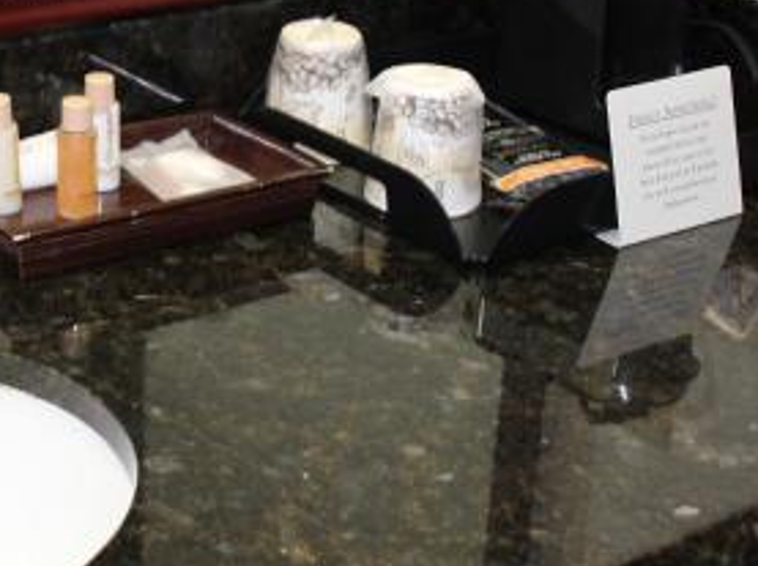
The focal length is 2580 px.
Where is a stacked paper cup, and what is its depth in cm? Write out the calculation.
Position in the image: (430, 132)
Opposite edges: (411, 66), (455, 214)
Apparent span = sqrt((455 - 411)^2 + (214 - 66)^2) = 154 px
Physical span ≈ 9.6 cm
Depth = focal length * physical span / apparent span = 2580 * 9.6 / 154 = 160.8 cm
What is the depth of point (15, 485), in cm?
144.4
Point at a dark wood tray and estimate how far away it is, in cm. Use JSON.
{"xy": [138, 206], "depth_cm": 156.9}
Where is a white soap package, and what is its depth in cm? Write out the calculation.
Position in the image: (181, 168)
Opposite edges: (124, 159), (253, 179)
Apparent span = sqrt((253 - 124)^2 + (179 - 159)^2) = 131 px
Physical span ≈ 8.3 cm
Depth = focal length * physical span / apparent span = 2580 * 8.3 / 131 = 163.5 cm
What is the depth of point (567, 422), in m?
1.42
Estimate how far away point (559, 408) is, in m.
1.43
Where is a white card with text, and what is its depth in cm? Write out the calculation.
Position in the image: (674, 154)
Opposite edges: (649, 239), (696, 72)
Apparent span = sqrt((696 - 649)^2 + (239 - 72)^2) = 173 px
Physical span ≈ 10.9 cm
Depth = focal length * physical span / apparent span = 2580 * 10.9 / 173 = 162.6 cm
